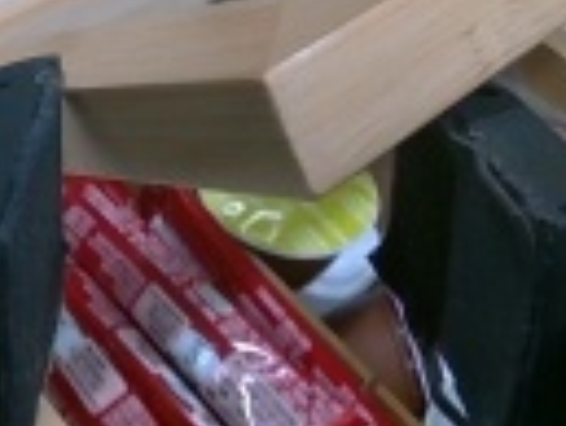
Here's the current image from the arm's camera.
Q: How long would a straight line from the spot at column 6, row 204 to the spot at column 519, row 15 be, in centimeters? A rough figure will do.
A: 5
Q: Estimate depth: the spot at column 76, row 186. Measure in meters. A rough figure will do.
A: 0.27
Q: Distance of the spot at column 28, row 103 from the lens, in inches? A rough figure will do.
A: 4
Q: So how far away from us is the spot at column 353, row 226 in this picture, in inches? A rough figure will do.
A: 11
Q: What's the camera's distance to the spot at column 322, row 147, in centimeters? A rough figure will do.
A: 8
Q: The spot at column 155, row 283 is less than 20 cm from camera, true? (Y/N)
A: N.
